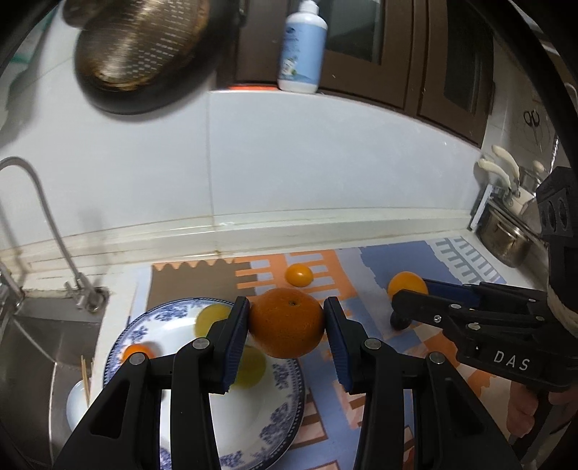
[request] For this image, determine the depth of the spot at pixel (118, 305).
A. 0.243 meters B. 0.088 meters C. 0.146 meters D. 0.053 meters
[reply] A. 0.243 meters
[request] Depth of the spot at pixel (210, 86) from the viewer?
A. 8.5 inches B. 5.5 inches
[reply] A. 8.5 inches
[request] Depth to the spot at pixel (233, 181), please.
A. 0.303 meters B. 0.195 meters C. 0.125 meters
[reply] A. 0.303 meters
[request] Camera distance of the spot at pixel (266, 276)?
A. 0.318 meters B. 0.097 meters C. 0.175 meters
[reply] A. 0.318 meters
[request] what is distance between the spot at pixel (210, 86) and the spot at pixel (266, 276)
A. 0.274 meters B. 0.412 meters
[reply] A. 0.274 meters
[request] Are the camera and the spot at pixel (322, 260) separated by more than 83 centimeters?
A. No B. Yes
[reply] A. No
